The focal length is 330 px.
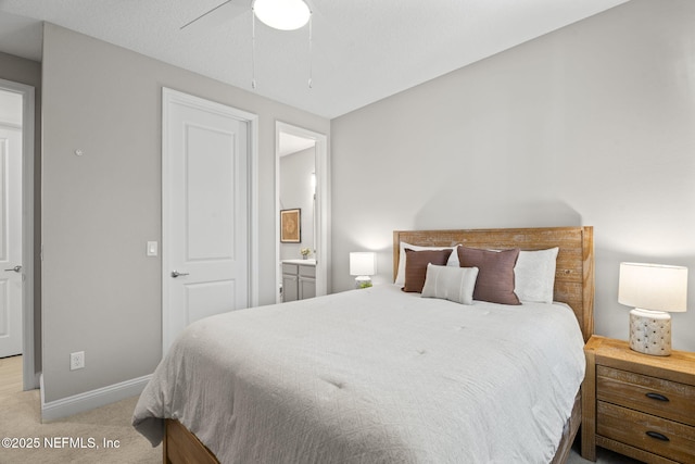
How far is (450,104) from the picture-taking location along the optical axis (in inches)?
119

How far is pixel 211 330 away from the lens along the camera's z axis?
154cm

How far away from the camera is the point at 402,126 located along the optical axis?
3.41 m

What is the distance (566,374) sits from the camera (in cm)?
155

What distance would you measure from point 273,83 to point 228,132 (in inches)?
25.0

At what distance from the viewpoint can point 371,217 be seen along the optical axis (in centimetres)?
371

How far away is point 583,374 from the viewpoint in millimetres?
1795

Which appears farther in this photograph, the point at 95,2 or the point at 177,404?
the point at 95,2

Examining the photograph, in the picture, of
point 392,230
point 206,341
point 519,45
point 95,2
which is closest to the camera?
point 206,341

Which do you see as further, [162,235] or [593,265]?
[162,235]

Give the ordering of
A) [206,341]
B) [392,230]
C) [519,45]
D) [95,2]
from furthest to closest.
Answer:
[392,230], [519,45], [95,2], [206,341]

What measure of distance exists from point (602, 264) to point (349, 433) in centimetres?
220

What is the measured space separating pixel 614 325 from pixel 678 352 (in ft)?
1.21

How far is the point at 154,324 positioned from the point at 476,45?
11.1ft

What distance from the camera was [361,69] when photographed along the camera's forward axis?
2.90 meters

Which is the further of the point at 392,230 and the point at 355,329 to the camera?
the point at 392,230

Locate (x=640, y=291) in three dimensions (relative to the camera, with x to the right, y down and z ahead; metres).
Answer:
(1.57, 0.32, 1.77)

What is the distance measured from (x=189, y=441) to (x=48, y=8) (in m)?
2.71

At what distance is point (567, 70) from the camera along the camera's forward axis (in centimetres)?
237

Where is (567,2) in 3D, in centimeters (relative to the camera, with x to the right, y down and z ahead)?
(140, -146, 212)

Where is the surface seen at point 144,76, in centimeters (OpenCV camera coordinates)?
(-163, -125, 267)

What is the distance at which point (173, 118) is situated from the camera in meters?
2.86

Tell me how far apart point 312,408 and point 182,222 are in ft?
8.05
